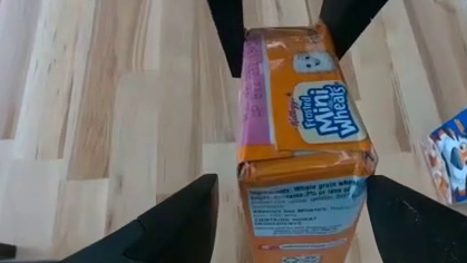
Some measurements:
Compared with the right side of the image, does the left side show less or more of the orange box at pixel (x=305, y=152)? less
If this photo were printed mirror-reversed across a two-page spread, which page would the orange box at pixel (x=305, y=152) be on, left or right? left
